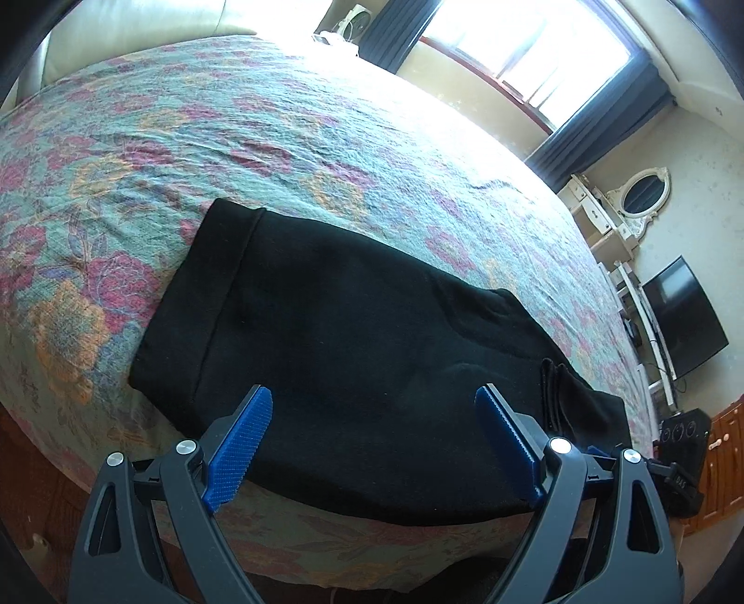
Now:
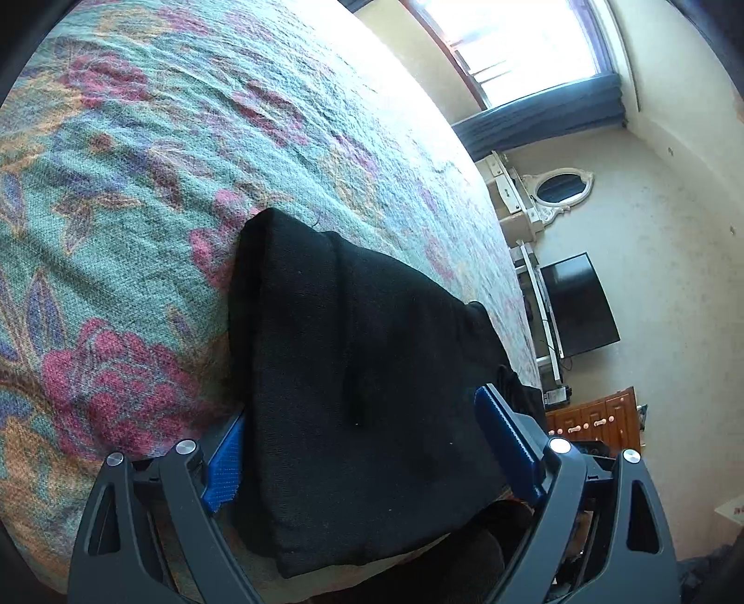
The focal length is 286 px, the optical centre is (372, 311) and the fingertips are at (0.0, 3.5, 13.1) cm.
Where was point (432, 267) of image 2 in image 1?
[434, 256]
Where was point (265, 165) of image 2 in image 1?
[244, 187]
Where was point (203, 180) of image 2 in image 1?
[196, 197]
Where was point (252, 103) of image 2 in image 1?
[246, 154]
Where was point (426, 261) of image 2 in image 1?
[425, 250]
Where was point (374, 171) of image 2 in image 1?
[366, 184]
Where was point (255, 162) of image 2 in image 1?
[237, 186]
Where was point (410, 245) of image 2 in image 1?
[402, 235]
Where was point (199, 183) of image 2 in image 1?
[192, 198]
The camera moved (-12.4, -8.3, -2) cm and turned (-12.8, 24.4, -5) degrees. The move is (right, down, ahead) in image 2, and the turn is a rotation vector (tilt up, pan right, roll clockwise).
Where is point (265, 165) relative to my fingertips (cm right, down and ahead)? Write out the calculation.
Same point in image 1: (244, 187)
Lens distortion: too large to triangulate
Depth by eye: about 16.1 cm
Right of the camera: about -7.1 cm
Down from the camera: about -9.6 cm
Offset = (right, down, depth) - fingertips = (-7.1, -9.6, 16.1) - (0.0, 3.5, 13.1) = (-7.1, -13.1, 3.0) cm
Would closing now pinch that exact spot? no
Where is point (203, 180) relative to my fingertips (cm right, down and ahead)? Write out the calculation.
Same point in image 1: (196, 197)
Lens distortion: too large to triangulate
Depth by eye: about 11.9 cm
Right of the camera: about -8.8 cm
Down from the camera: about -6.8 cm
Offset = (right, down, depth) - fingertips = (-8.8, -6.8, 11.9) - (0.0, 3.5, 13.1) = (-8.8, -10.3, -1.2) cm
Would closing now pinch that exact spot? no
